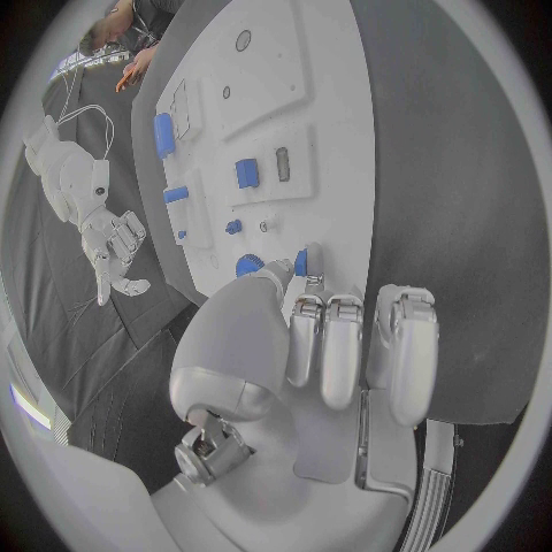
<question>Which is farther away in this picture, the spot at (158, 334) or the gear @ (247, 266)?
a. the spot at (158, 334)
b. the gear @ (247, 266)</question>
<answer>a. the spot at (158, 334)</answer>
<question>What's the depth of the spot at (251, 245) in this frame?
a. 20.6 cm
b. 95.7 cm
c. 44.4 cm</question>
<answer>a. 20.6 cm</answer>
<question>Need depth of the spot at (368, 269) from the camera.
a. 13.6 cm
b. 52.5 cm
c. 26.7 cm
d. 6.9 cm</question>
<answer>a. 13.6 cm</answer>
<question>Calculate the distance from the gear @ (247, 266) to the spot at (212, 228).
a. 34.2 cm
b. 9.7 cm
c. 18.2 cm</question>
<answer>b. 9.7 cm</answer>
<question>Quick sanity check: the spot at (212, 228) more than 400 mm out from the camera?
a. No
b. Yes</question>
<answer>a. No</answer>
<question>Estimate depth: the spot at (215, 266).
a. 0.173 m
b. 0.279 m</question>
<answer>b. 0.279 m</answer>
